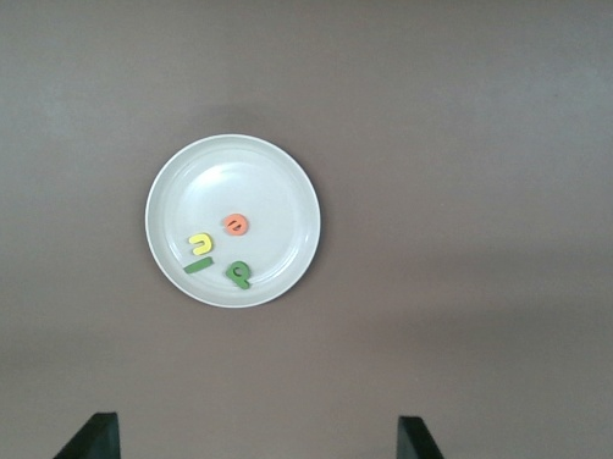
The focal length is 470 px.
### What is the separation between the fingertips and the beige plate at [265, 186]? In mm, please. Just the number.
410

